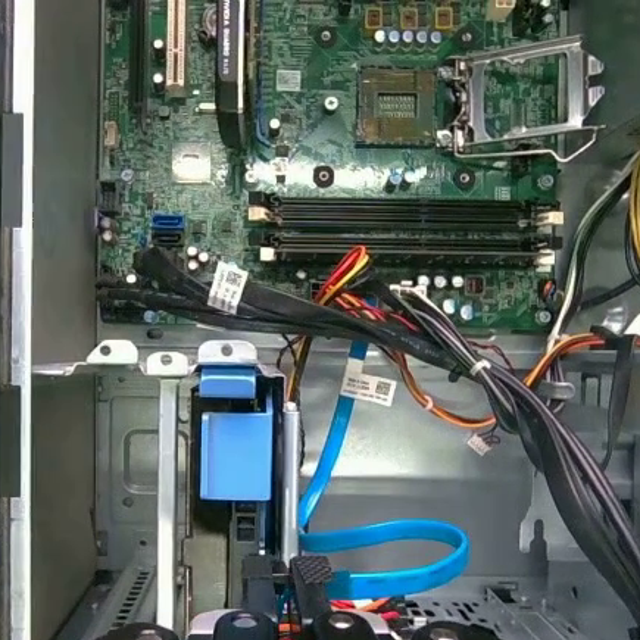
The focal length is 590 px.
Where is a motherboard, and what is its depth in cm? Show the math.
Location: (280, 133)
Edges: (101, 158), (557, 166)
Size in pixels = √((557 − 101)² + (166 − 158)²) = 456 px
Real size ≈ 24.2 cm
Depth = focal length × real size ÷ size in pixels = 590 × 24.2 ÷ 456 = 31.3 cm
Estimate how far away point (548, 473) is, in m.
0.22
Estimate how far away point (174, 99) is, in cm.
31.0
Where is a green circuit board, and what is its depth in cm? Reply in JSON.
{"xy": [322, 59], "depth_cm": 31.0}
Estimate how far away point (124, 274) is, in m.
0.31
